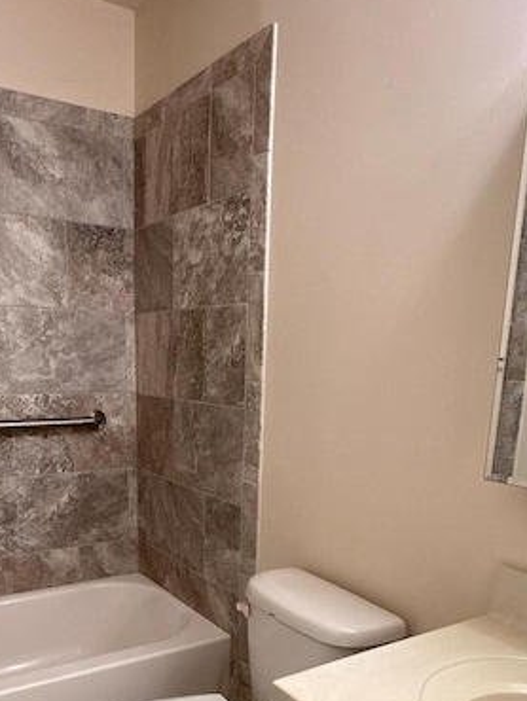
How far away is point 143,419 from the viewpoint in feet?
8.41

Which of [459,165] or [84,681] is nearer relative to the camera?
[459,165]

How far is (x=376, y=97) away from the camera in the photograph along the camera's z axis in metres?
1.61

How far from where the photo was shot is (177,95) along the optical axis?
2.39 m

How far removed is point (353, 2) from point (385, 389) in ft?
2.80

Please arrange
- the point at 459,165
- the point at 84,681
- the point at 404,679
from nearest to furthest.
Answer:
the point at 404,679, the point at 459,165, the point at 84,681

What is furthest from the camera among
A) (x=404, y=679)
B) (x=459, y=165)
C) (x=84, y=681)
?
(x=84, y=681)

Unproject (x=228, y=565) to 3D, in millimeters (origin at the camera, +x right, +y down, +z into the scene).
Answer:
(-118, 718, 2012)

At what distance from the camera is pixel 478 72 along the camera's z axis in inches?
54.6

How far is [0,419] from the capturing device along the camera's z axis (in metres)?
2.32

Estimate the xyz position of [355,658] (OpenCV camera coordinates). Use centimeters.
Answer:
(15, 51, 98)

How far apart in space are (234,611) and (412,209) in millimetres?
1297

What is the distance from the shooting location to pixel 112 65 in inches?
104

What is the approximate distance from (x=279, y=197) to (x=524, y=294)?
831 mm

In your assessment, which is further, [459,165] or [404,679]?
[459,165]

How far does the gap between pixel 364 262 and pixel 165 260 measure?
996mm

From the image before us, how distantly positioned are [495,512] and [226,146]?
4.46 feet

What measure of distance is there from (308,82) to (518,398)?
100 centimetres

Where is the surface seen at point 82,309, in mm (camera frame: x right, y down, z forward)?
(-691, -116, 2522)

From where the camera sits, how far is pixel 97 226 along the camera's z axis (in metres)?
2.58

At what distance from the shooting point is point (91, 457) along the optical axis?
2.52 metres

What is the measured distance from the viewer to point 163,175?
244cm
